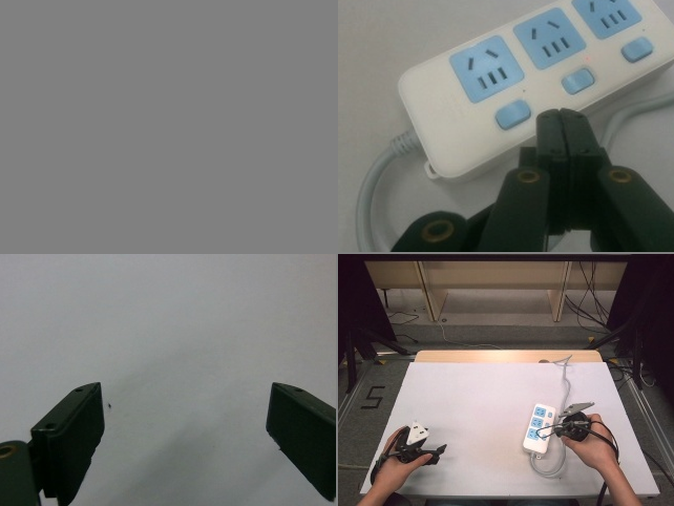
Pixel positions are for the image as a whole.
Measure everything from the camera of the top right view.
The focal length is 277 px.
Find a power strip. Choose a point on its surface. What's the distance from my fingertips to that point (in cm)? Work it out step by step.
Where the fingertips would meet: pixel (555, 128), depth ~ 11.2 cm
Power strip: pixel (539, 68), depth ~ 16.0 cm
Forward = object depth - fingertip depth = 16.0 - 11.2 = 4.8 cm
Right of the fingertips ~ -0.6 cm
Down from the fingertips ~ -3.2 cm
Total distance = sqrt(forward**2 + right**2 + down**2) = sqrt(4.8**2 + (-0.6)**2 + (-3.2)**2) = 5.8 cm
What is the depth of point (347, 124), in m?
0.178
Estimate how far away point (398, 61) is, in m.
0.193
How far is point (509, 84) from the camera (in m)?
0.156
